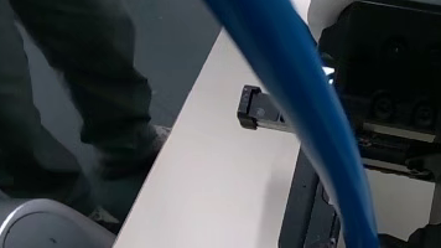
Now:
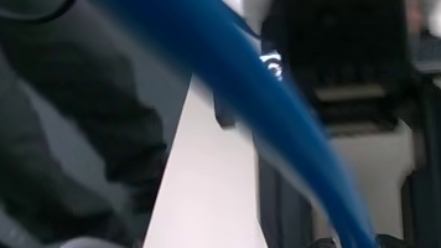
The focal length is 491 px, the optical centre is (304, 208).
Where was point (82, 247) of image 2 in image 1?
[45, 208]
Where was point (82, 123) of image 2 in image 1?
[70, 77]
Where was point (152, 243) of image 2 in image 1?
[131, 227]
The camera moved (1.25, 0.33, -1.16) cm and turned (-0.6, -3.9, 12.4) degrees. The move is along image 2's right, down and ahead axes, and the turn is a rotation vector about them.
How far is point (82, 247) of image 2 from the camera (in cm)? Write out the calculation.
Match in image 1: (45, 208)
Lens distortion: small
Corrected for the turn = (45, 208) rotated by (0.6, 3.9, -12.4) degrees = (91, 253)
Shift in x = 91 - 82 = 9 px, too small to triangulate
Depth by eye: about 36.6 cm
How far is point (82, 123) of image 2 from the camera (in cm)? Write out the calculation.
Match in image 1: (70, 77)
Lens distortion: small
Corrected for the turn = (70, 77) rotated by (0.6, 3.9, -12.4) degrees = (87, 124)
Shift in x = 87 - 82 = 5 px, too small to triangulate
Depth by eye: about 80.7 cm
